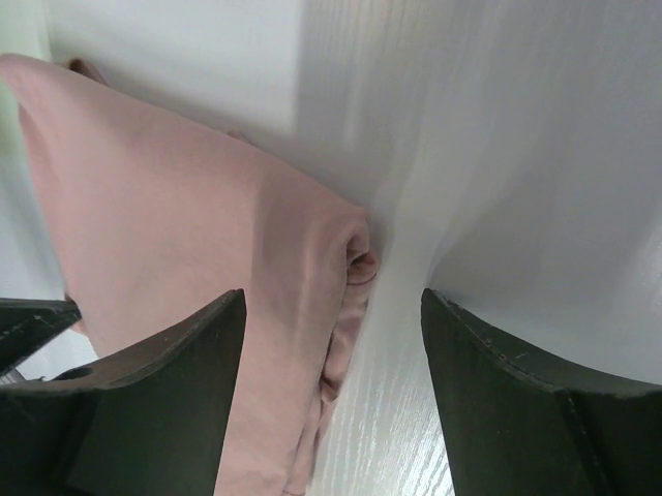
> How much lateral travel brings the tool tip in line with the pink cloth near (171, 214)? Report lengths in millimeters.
Approximately 81 millimeters left.
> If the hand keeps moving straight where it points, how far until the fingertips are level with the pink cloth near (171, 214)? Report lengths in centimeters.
Around 6.2 centimeters to go.
